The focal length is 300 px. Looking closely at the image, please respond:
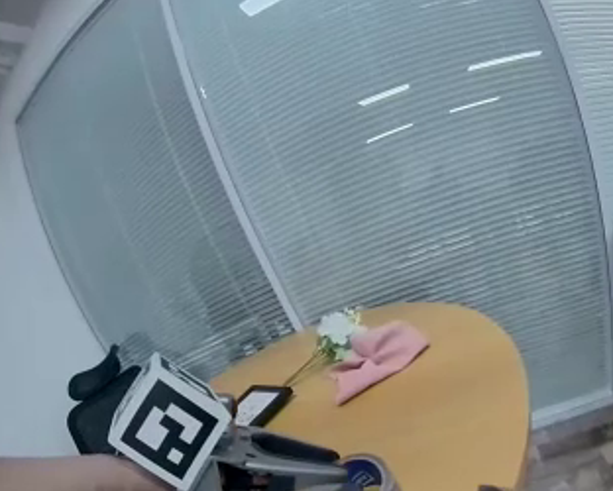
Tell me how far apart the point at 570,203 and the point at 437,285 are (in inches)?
19.51

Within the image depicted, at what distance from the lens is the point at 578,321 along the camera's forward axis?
2.263ft

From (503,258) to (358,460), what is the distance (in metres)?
0.792

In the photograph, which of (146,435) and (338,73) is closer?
(146,435)

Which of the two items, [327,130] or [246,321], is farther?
[246,321]

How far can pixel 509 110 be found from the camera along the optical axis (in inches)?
28.57

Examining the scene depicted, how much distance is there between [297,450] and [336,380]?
0.268m

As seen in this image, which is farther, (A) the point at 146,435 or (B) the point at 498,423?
(B) the point at 498,423

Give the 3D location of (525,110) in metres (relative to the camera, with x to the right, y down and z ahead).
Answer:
(0.571, -0.433, 0.709)

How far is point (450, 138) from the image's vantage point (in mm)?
796

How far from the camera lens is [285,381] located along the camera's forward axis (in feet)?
2.024

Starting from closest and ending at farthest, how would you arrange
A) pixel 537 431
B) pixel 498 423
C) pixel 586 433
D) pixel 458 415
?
pixel 498 423 < pixel 458 415 < pixel 586 433 < pixel 537 431

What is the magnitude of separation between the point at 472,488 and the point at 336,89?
3.229 ft

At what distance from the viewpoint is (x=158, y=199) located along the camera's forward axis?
1.165 meters

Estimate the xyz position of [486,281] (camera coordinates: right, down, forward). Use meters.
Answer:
(0.542, 0.087, 0.800)

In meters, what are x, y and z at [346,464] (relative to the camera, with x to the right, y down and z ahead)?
(0.026, 0.210, 0.238)

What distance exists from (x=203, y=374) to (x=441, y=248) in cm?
108.2

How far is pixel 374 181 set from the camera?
0.887 meters

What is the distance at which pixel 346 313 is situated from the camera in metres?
0.613

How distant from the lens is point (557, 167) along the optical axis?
0.690 metres

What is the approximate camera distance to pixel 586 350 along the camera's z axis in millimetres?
682

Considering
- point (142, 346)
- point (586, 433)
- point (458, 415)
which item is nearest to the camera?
point (458, 415)

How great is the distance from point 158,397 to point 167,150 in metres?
1.105
